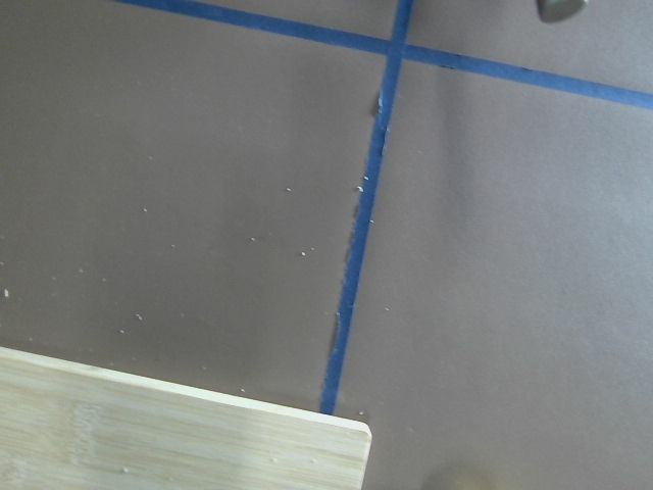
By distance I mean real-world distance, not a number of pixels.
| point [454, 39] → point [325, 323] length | 208 millimetres. |
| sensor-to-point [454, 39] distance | 317 millimetres. |
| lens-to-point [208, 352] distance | 304 millimetres. |
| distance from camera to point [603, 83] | 321 millimetres. |
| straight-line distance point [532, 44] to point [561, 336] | 198 millimetres. |
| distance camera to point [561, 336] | 315 millimetres. |
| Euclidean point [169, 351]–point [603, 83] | 341 millimetres. |
